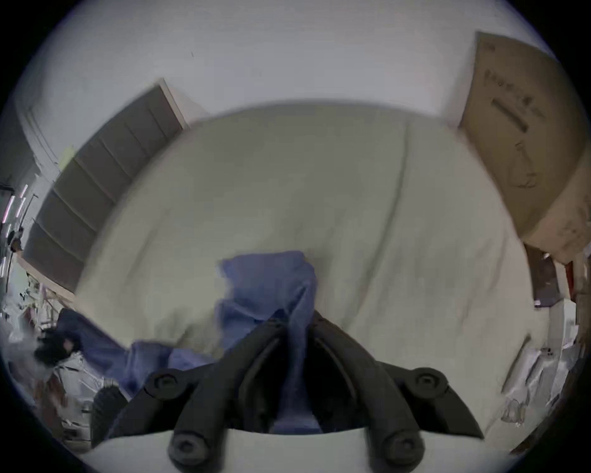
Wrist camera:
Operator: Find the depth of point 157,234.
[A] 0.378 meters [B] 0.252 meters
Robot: A
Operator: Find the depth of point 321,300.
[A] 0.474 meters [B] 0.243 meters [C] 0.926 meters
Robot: B
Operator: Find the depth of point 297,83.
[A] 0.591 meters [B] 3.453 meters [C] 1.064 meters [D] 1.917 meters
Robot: A
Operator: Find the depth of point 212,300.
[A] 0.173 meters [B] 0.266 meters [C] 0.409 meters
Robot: B
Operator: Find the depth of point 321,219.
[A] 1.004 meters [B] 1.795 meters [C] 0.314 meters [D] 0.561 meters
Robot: C
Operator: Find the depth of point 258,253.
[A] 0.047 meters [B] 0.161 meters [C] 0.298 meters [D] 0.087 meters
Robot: C
